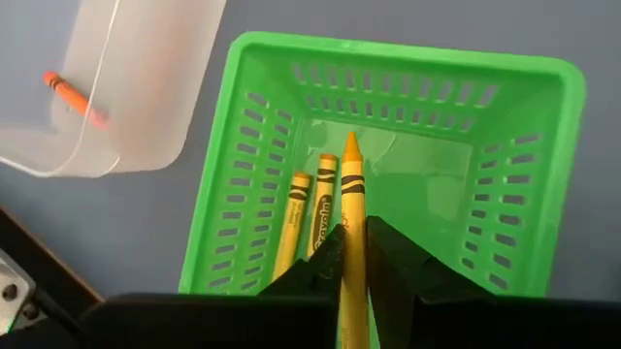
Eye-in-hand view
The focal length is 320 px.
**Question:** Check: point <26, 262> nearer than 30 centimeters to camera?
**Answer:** Yep.

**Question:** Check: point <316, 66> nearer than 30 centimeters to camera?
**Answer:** Yep.

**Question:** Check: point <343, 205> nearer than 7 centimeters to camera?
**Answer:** Nope.

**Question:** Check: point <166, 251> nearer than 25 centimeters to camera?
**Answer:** Yep.

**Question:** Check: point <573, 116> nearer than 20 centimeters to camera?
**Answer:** Yep.

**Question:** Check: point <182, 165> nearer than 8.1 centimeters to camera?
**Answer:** Nope.

